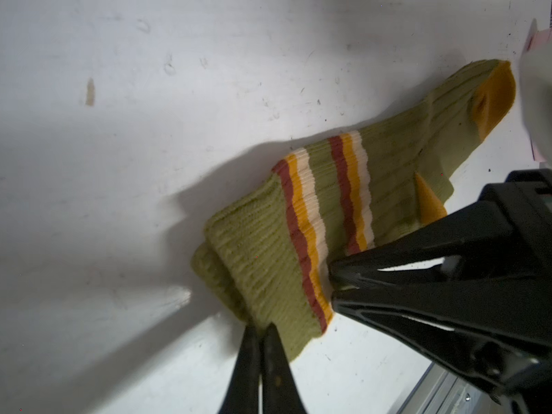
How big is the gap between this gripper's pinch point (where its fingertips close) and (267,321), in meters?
0.014

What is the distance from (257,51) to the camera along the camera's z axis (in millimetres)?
99

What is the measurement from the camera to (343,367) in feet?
0.554

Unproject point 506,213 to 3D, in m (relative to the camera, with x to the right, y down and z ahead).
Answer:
(0.101, 0.003, 0.110)

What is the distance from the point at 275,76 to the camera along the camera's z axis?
0.106m

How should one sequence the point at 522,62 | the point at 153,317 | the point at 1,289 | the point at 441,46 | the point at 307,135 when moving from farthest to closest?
1. the point at 522,62
2. the point at 441,46
3. the point at 307,135
4. the point at 153,317
5. the point at 1,289

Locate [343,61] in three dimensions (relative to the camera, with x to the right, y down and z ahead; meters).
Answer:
(0.037, -0.076, 0.131)

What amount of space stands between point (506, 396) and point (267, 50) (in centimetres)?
18.4

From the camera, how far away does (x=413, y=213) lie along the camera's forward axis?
0.178m

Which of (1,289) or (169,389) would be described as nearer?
(1,289)

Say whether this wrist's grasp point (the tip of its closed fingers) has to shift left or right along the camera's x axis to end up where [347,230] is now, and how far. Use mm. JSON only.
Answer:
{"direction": "right", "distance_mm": 50}

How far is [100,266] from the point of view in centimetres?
7.6

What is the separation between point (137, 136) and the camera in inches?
3.03

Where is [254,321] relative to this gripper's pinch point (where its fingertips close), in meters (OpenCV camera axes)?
(-0.002, -0.002, 0.009)

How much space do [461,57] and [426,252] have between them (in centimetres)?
20.6

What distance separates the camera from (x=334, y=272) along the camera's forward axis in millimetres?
139

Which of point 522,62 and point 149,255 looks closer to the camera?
point 149,255

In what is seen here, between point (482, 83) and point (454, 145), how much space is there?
2.28 inches

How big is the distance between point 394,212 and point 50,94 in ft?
0.597

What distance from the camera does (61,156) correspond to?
0.066 m

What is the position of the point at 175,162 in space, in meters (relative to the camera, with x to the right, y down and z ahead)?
(-0.038, -0.016, 0.085)

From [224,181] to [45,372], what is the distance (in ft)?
0.277

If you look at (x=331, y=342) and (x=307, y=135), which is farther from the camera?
(x=331, y=342)

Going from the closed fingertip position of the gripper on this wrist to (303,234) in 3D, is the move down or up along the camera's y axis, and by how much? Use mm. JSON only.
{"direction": "up", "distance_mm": 36}

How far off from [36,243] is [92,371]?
1.85 inches

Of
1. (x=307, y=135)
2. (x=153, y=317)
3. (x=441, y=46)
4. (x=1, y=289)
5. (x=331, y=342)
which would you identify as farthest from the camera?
(x=441, y=46)

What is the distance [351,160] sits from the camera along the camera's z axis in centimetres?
13.4
